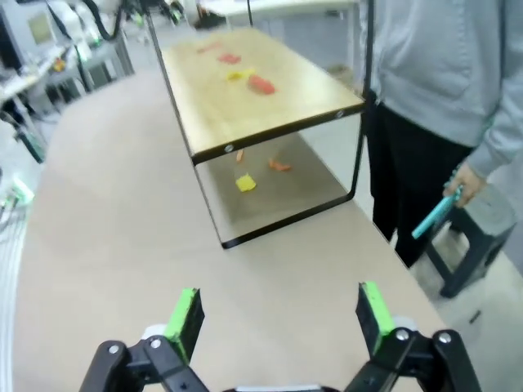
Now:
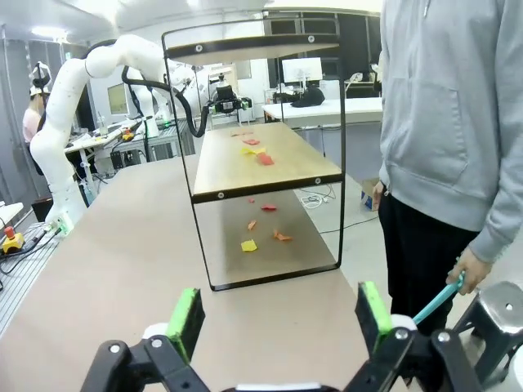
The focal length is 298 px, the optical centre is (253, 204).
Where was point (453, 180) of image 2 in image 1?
[454, 96]
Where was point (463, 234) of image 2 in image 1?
[461, 149]
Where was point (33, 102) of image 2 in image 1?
out of view
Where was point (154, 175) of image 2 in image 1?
[101, 107]
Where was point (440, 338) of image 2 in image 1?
on the gripper
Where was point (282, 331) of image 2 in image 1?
[318, 288]
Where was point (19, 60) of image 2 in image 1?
out of view
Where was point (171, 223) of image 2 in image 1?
[142, 167]
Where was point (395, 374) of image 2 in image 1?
on the gripper
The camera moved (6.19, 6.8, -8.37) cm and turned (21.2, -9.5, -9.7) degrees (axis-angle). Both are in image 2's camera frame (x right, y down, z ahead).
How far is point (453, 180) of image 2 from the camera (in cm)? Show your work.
Match in image 1: (454, 96)
Lens distortion: too large to triangulate
Depth by eye ≈ 44.4 cm
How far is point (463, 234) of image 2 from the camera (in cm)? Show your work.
Match in image 1: (461, 149)
Lens distortion: too large to triangulate
Depth by eye ≈ 47.2 cm
